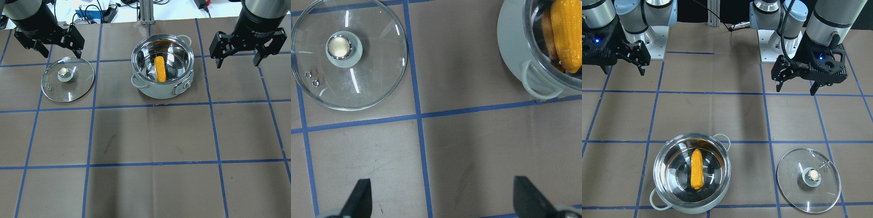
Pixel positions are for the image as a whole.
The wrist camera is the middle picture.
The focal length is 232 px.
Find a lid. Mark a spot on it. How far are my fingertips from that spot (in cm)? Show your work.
Where the fingertips would meet: at (440, 183), depth ≈ 16.0 cm
Lid: at (371, 73), depth ≈ 47.9 cm
Ahead = object depth - fingertip depth = 47.9 - 16.0 = 31.9 cm
Right of the fingertips ≈ -11.8 cm
Down from the fingertips ≈ -11.0 cm
Distance = sqrt(ahead^2 + right^2 + down^2) = sqrt(31.9^2 + (-11.8)^2 + (-11.0)^2) = 35.7 cm
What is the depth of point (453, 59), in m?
0.480
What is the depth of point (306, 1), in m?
0.470
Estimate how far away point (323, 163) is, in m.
0.487
